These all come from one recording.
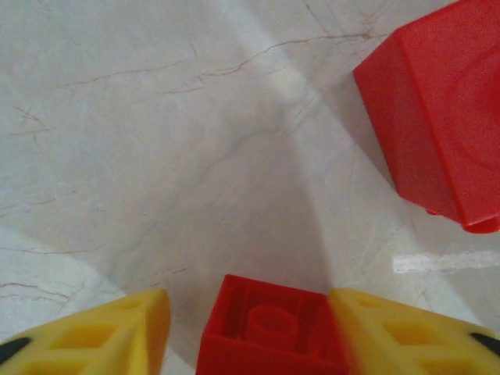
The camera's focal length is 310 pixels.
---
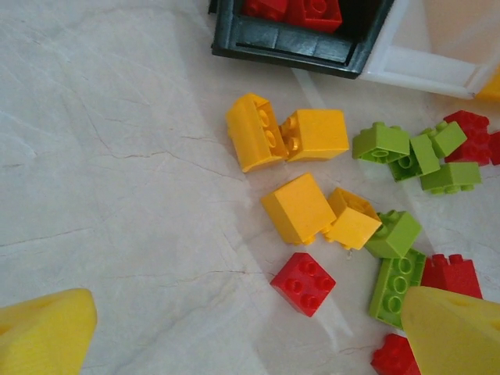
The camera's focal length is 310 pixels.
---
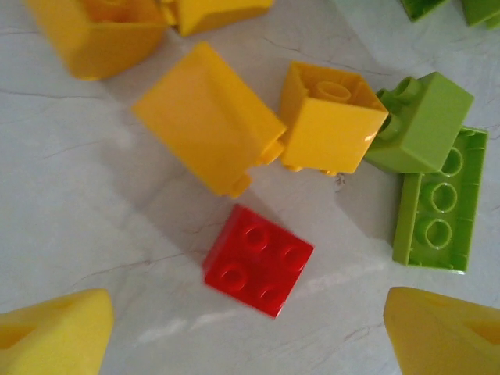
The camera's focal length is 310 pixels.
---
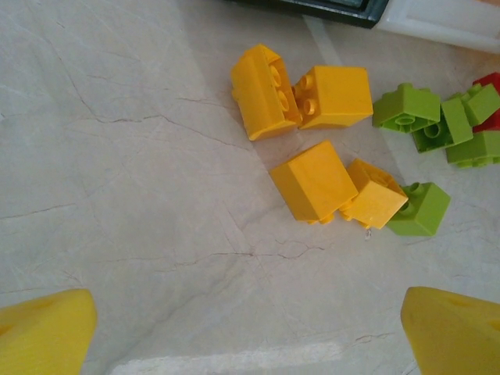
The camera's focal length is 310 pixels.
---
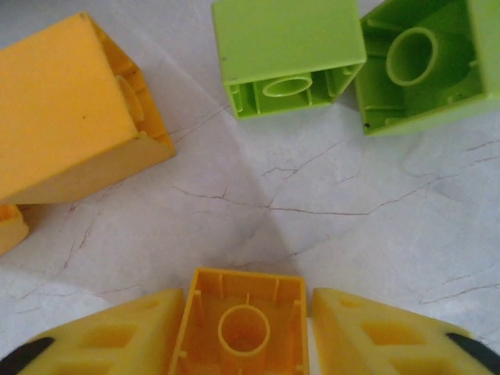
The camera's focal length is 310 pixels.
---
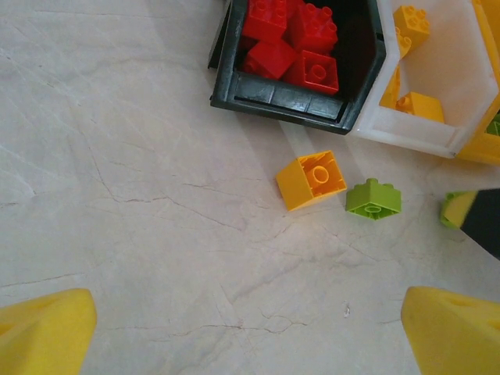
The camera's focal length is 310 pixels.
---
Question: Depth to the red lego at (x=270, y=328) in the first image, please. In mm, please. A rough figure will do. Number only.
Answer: 75

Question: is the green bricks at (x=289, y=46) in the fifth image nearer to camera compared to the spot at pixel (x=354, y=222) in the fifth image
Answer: Yes.

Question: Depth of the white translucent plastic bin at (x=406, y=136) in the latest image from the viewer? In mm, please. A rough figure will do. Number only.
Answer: 270

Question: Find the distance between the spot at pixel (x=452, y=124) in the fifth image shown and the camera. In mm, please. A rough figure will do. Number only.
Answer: 94

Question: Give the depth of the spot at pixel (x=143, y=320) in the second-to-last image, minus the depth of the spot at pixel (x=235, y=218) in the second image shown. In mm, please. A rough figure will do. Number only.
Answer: -155

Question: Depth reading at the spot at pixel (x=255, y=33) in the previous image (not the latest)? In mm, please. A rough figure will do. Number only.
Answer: 66

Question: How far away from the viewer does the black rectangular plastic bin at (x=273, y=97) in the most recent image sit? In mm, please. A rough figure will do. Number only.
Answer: 232

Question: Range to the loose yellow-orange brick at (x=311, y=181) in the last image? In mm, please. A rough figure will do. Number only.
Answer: 221

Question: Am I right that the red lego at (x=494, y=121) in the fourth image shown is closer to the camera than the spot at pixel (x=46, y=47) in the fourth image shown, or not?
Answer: No.

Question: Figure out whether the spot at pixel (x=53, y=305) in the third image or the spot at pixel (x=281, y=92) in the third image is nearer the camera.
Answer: spot at pixel (x=53, y=305) in the third image

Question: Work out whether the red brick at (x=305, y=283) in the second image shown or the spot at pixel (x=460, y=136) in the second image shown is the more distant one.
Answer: spot at pixel (x=460, y=136) in the second image shown

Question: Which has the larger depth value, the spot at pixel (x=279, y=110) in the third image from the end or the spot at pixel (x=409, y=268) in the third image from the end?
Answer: spot at pixel (x=409, y=268) in the third image from the end

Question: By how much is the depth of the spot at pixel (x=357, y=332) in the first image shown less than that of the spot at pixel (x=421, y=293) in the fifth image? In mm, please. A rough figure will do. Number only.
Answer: 23

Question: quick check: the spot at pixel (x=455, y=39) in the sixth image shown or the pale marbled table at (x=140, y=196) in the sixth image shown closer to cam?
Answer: pale marbled table at (x=140, y=196) in the sixth image shown

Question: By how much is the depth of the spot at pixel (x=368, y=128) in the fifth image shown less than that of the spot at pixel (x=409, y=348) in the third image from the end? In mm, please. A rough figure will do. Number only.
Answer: 132

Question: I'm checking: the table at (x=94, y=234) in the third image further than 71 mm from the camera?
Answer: Yes.

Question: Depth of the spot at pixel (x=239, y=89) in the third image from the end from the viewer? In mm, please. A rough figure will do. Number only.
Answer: 185

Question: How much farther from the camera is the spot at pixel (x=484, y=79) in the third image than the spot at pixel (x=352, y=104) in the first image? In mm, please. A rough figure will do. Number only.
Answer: 64

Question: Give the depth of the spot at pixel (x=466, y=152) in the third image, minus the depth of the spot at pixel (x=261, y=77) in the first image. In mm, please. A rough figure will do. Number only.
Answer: 51

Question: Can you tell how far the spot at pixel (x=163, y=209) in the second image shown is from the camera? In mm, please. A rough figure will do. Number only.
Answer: 212

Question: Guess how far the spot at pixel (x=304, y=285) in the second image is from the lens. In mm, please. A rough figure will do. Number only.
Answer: 210

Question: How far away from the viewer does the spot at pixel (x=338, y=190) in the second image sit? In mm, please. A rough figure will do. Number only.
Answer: 239

